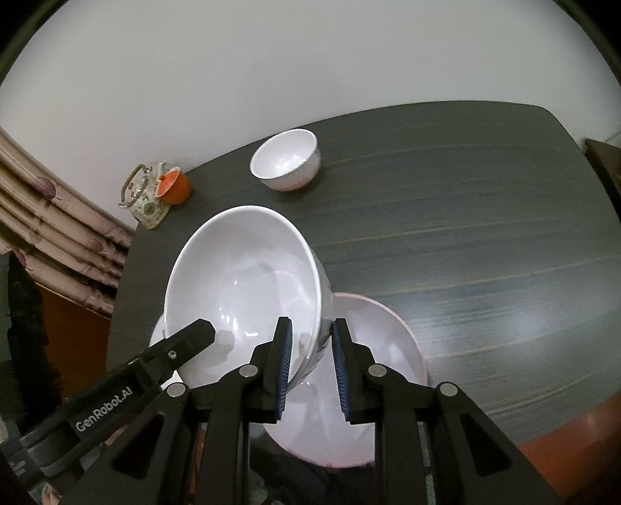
As far as I can tell, the point at (458, 123) is 0.318m from the camera.
Measured from the camera, the point at (447, 368) is 0.201m away.
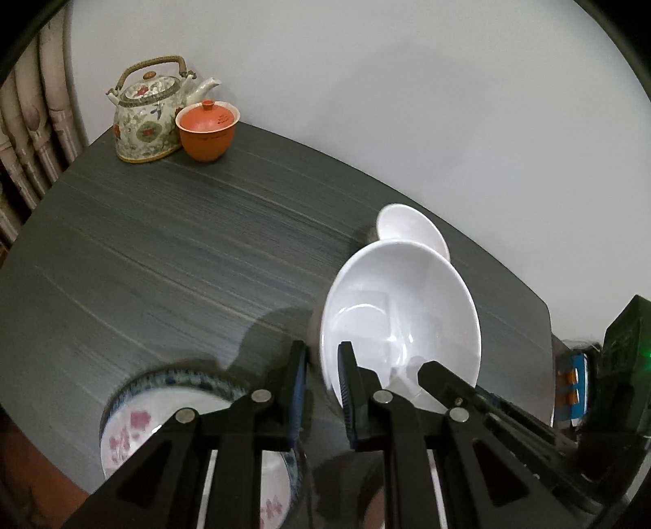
As far as I can tell, the point at (269, 323) is 0.252m from the camera.
Measured from the camera, the point at (225, 163) is 0.314m away.
